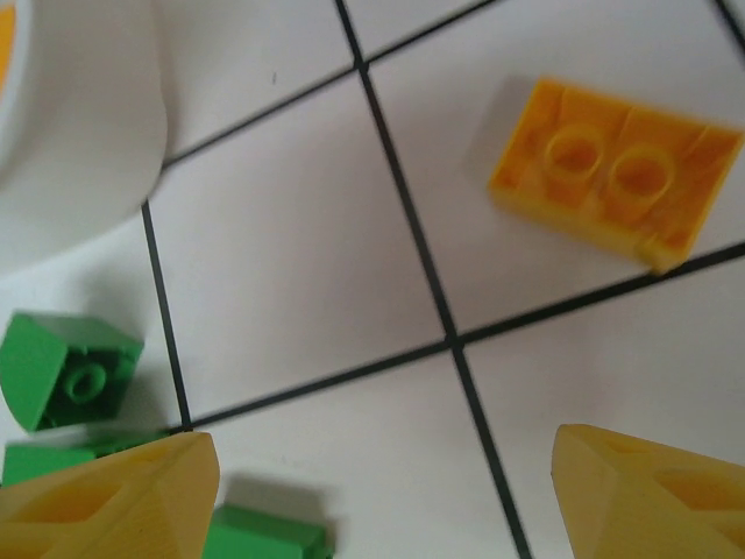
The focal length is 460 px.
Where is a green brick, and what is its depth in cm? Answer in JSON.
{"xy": [65, 366], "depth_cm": 15.0}
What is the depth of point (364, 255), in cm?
15.0
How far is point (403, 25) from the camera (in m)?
0.156
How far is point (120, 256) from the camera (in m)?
0.183
